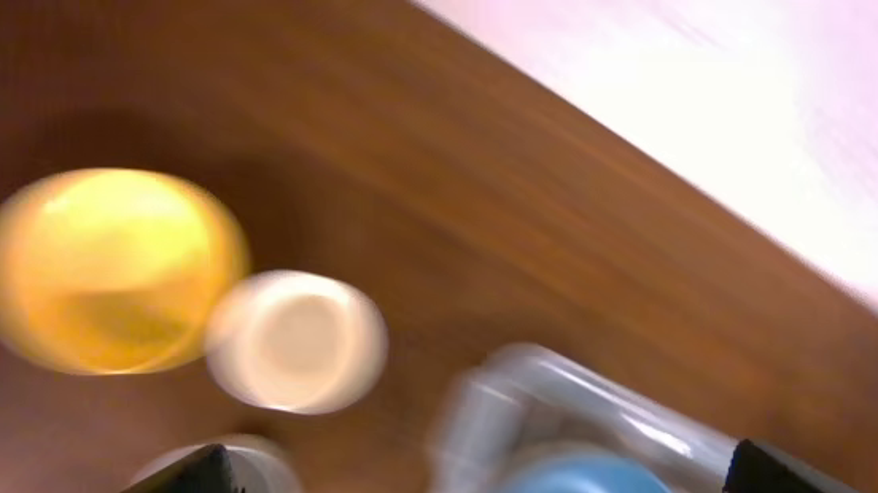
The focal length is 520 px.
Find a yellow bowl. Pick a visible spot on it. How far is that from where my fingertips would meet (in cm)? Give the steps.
Where the fingertips would meet: pixel (484, 470), depth ≈ 9.5 cm
Yellow bowl: pixel (113, 247), depth ≈ 33.5 cm
Forward = object depth − fingertip depth = 33.5 − 9.5 = 24.0 cm
Right of the fingertips ≈ -24.5 cm
Down from the fingertips ≈ -6.0 cm
Distance = √(forward² + right² + down²) = √(24.0² + (-24.5)² + (-6.0)²) = 34.8 cm
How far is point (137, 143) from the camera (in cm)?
34.6
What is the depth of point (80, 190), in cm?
30.4
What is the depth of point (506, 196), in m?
0.416
